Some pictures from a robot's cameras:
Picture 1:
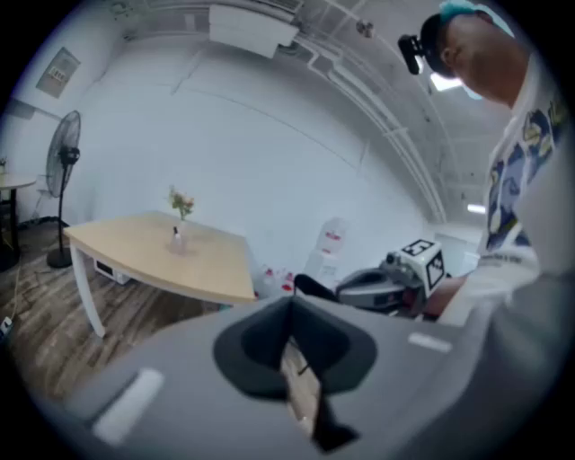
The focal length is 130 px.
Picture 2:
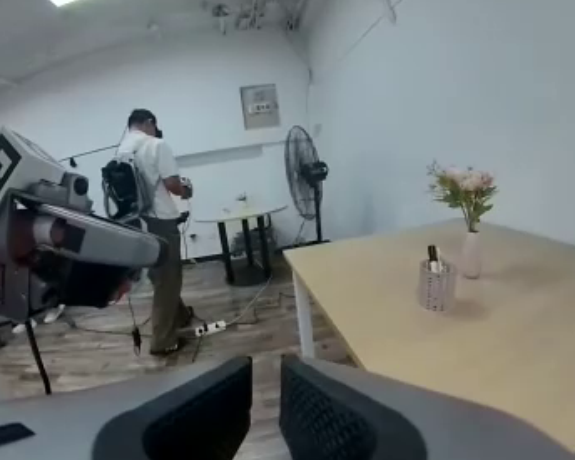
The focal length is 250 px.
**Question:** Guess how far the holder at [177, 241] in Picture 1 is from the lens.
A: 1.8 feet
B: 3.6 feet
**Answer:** A

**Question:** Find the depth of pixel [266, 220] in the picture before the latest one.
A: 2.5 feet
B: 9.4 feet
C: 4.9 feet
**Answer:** C

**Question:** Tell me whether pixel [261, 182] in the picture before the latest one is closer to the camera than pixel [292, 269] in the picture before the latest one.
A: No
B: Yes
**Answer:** B

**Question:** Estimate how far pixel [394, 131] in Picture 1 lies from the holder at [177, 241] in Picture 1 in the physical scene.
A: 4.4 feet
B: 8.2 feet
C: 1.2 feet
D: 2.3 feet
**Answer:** B

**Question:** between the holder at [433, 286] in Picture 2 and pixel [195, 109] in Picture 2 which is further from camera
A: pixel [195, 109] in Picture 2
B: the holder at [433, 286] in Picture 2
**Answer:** A

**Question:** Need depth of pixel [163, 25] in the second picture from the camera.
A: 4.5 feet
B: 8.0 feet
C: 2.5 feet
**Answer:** B

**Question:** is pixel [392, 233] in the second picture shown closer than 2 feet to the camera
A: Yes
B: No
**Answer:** B

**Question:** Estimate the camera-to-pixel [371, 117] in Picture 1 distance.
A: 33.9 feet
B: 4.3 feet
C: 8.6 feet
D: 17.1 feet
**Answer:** B

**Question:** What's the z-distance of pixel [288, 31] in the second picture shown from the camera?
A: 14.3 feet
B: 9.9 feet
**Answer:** B

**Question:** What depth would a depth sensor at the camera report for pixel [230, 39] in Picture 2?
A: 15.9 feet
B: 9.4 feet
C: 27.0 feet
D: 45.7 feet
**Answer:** B

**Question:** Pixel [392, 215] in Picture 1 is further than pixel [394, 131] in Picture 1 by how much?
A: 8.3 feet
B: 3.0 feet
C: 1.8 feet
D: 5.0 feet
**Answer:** B

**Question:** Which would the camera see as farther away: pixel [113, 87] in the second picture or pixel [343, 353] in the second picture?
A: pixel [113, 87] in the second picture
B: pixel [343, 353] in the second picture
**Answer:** A

